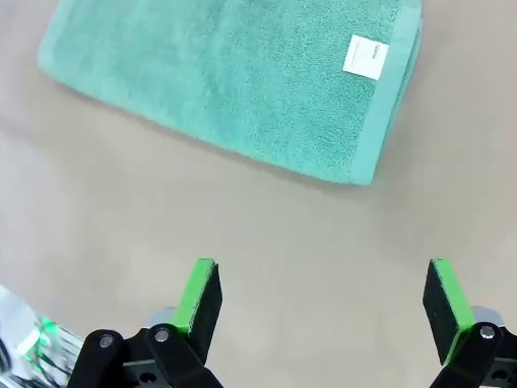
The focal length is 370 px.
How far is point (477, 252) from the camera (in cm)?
32.1
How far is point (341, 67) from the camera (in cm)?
30.1
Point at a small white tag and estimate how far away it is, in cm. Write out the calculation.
Position in the image: (365, 59)
Endpoints: (347, 52), (384, 62)
Size in the image = √((384 - 347)² + (62 - 52)²) = 38 px
Real size ≈ 3.2 cm
Distance = focal length × real size / size in the image = 370 × 3.2 / 38 = 31.2 cm
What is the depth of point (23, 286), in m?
0.39
